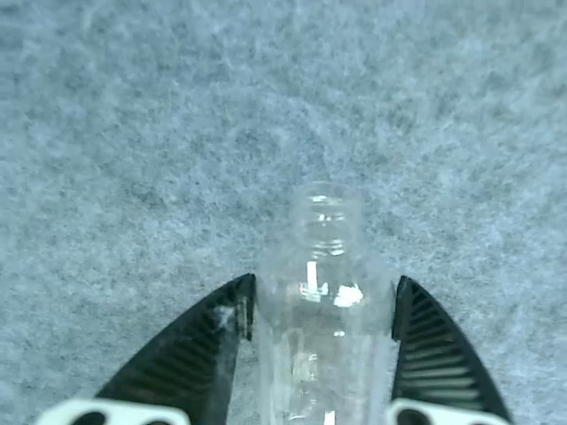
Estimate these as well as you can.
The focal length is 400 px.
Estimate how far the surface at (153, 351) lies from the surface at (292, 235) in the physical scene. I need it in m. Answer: 0.056 meters
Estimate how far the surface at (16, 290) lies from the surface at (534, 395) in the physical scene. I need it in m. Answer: 0.204 meters
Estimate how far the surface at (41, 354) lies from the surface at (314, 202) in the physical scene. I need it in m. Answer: 0.129 meters
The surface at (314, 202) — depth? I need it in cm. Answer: 12.8 centimeters
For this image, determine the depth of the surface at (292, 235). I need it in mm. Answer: 129 millimeters
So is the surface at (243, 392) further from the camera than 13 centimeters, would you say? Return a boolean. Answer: true
